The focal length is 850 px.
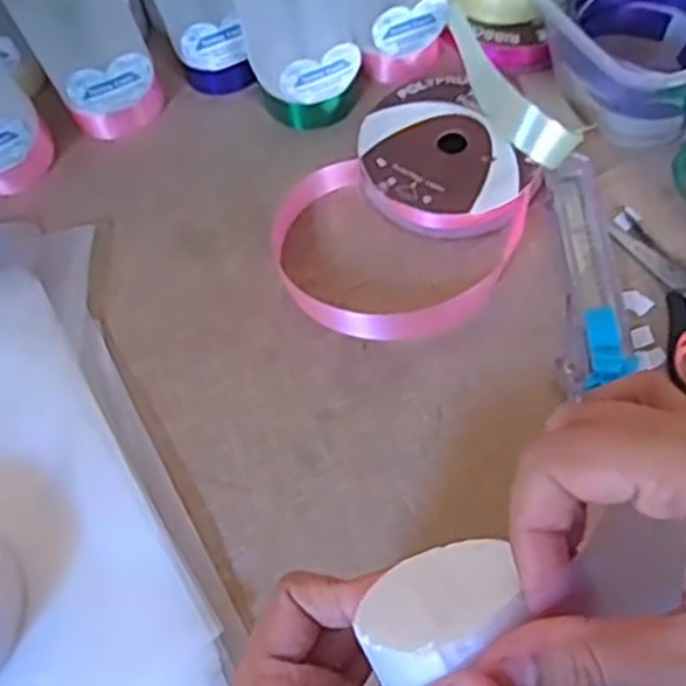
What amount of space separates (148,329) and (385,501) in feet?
0.48

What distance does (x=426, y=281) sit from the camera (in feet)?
1.39

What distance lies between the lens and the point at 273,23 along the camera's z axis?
1.465 feet

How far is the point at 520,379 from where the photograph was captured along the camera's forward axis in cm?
38.4

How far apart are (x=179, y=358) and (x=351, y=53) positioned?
184mm

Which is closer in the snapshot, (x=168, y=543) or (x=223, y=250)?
(x=168, y=543)

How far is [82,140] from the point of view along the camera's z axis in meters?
0.50

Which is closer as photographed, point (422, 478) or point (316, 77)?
point (422, 478)

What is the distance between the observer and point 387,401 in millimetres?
390

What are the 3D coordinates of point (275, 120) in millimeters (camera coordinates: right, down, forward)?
(-37, -125, 494)

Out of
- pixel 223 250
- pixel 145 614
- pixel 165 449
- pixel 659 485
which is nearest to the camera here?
pixel 659 485

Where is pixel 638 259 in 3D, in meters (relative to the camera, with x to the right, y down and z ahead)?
(0.146, -0.041, 0.415)

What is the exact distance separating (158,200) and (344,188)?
0.10 meters

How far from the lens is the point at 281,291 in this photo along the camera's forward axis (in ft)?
1.39

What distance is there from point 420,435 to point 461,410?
2.2 centimetres

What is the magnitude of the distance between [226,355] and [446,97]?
0.604 feet

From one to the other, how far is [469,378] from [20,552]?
211 mm

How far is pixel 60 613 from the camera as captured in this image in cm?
34.8

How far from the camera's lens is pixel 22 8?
43.7cm

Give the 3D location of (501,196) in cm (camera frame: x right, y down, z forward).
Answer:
(7.9, -7.2, 42.2)

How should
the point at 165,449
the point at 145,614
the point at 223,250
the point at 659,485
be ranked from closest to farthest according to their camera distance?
the point at 659,485 → the point at 145,614 → the point at 165,449 → the point at 223,250

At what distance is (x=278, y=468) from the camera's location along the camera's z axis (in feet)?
1.25

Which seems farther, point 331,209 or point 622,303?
point 331,209
